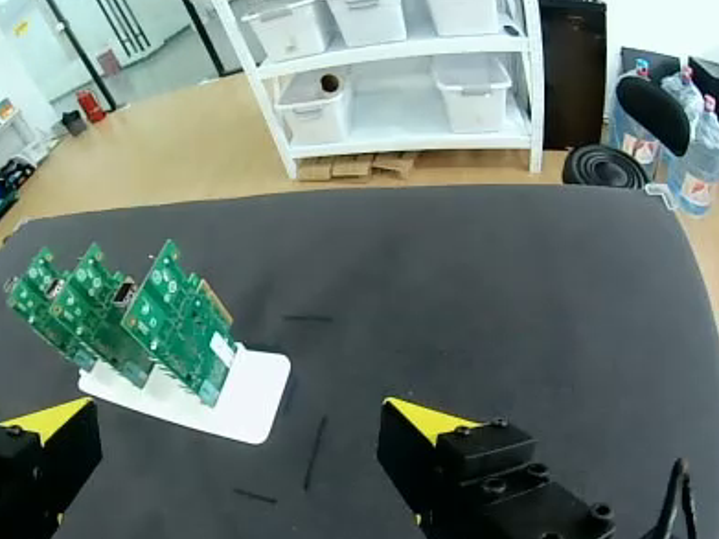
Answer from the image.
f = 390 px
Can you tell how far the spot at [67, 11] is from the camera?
248.9cm
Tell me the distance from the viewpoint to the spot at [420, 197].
42.4cm
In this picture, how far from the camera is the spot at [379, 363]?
30.3cm
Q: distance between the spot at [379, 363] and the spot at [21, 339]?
48.7cm
